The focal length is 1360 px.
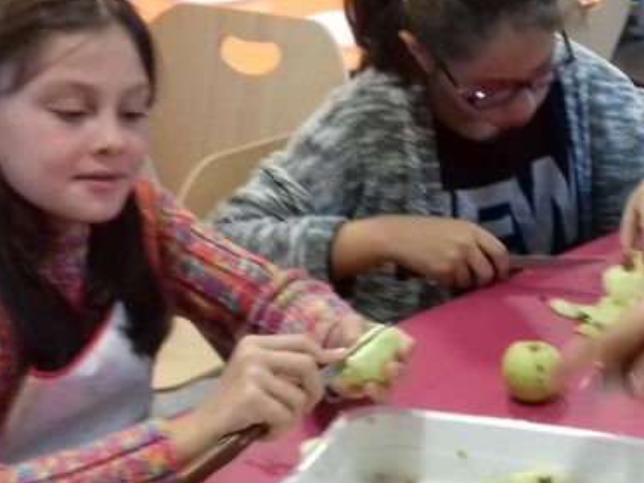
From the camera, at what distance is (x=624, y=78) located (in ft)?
6.44

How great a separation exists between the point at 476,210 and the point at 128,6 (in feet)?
1.86

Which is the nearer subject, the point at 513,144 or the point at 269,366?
the point at 269,366

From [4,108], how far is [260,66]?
145 centimetres

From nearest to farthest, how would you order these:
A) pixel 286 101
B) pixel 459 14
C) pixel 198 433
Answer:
pixel 198 433
pixel 459 14
pixel 286 101

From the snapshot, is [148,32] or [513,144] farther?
[513,144]

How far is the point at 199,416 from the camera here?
3.93 ft

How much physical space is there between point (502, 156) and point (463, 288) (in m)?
0.30

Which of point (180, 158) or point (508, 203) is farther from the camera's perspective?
point (180, 158)

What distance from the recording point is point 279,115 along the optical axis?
2508 millimetres

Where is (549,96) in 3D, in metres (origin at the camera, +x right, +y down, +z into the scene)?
(0.32, -0.20, 1.88)

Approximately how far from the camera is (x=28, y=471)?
116 cm

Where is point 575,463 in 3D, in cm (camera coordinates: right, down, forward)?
(22, 20, 118)

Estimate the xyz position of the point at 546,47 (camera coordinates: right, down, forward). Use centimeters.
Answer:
(27, -24, 166)

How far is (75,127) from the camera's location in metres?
1.43

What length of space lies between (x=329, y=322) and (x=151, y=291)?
199 millimetres

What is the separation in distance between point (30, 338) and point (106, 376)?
4.4 inches

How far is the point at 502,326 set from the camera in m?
1.50

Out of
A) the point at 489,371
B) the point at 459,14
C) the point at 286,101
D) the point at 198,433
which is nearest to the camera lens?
the point at 198,433

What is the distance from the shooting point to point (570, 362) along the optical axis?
1.34m

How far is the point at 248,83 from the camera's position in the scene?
254cm

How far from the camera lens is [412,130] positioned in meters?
1.81

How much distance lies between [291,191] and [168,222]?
0.27m
